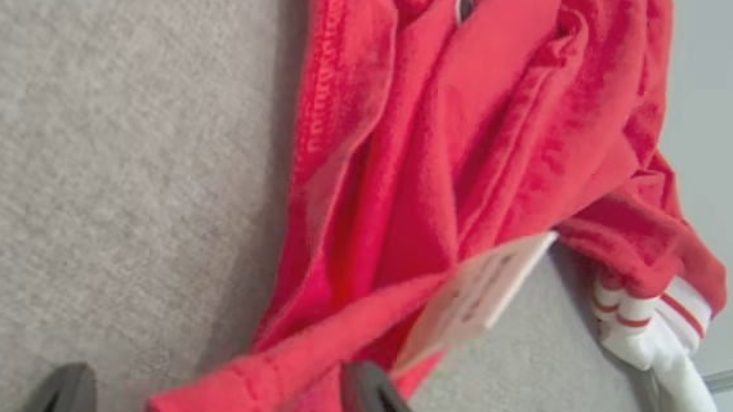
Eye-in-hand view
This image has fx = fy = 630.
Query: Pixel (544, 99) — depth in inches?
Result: 8.2
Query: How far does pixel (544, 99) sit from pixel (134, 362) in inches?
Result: 6.0
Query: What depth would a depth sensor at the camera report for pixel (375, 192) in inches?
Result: 5.9
